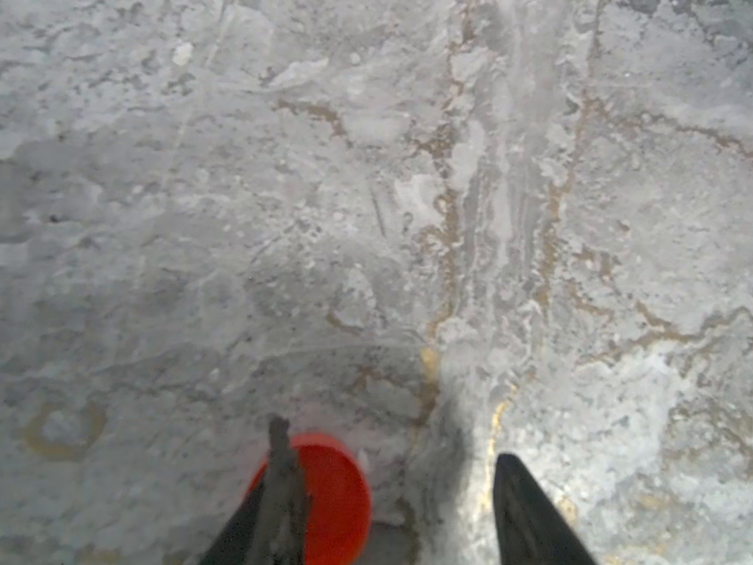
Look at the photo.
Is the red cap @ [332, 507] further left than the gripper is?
yes
